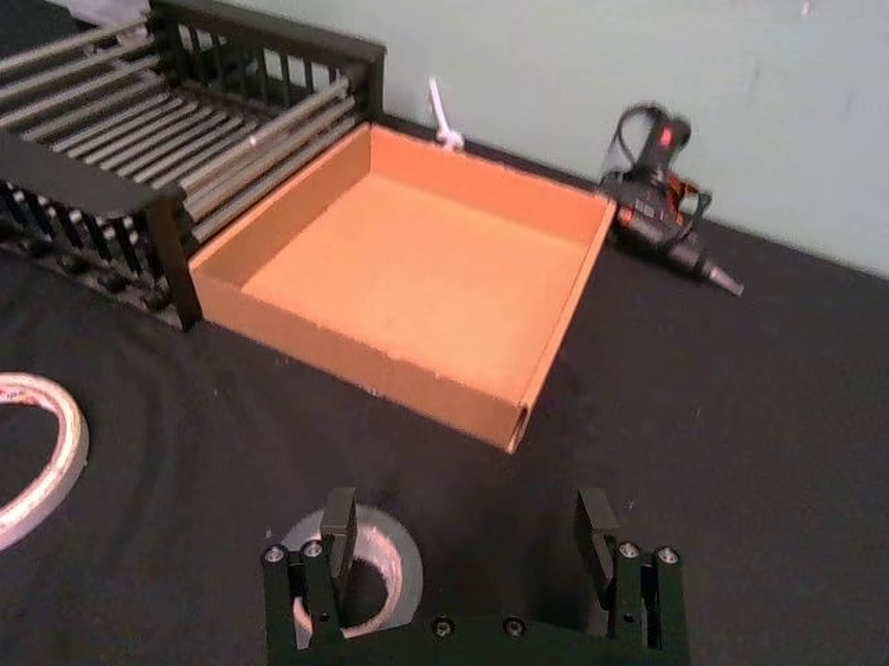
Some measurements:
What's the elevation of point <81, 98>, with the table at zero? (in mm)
roughly 39 millimeters
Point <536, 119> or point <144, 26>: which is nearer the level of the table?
point <536, 119>
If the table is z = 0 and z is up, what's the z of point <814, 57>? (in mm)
roughly 126 millimeters
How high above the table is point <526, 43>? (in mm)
roughly 89 millimeters
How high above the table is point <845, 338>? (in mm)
roughly 0 millimeters
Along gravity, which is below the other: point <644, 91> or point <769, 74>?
point <644, 91>
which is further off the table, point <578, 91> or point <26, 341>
point <578, 91>
